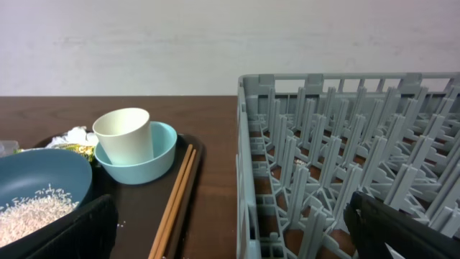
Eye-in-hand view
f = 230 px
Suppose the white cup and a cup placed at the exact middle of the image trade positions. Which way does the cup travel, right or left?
Left
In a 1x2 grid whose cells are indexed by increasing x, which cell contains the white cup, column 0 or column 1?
Column 0
